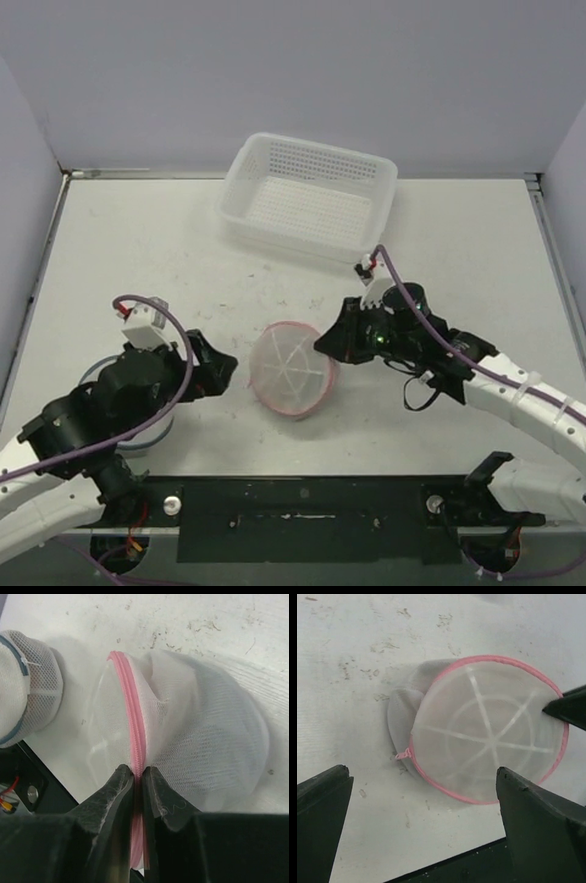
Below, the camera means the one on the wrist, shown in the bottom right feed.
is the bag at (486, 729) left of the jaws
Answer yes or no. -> no
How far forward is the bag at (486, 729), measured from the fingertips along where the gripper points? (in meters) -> 0.085
